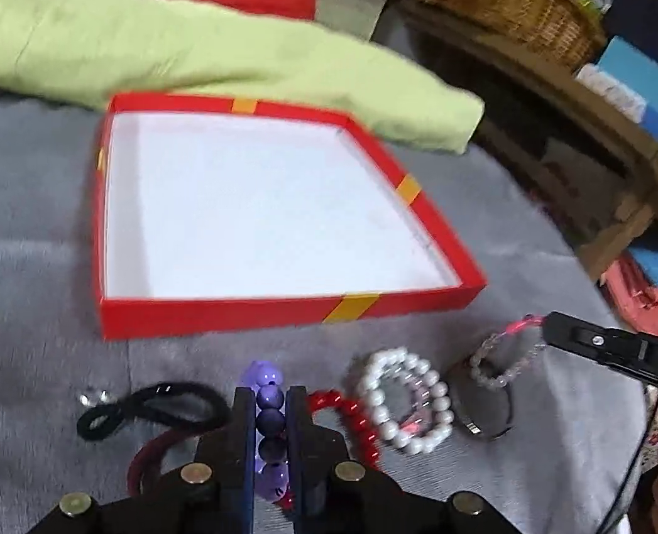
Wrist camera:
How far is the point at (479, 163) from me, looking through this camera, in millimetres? approx. 626 mm
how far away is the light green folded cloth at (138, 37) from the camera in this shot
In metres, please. approx. 0.318 m
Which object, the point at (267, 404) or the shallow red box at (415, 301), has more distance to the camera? the shallow red box at (415, 301)
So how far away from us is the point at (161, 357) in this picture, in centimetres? approx. 17.6 cm
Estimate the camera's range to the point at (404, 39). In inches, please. approx. 40.6 in
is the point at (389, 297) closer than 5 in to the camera no
